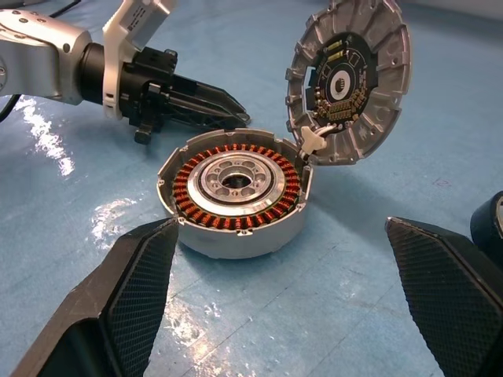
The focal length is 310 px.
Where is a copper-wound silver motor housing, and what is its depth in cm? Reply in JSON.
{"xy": [248, 241], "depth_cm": 16.6}
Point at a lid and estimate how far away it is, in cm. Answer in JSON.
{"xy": [354, 47], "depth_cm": 16.5}
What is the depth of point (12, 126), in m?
0.299
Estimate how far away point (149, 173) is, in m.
0.244
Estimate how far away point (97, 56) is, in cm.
24.5
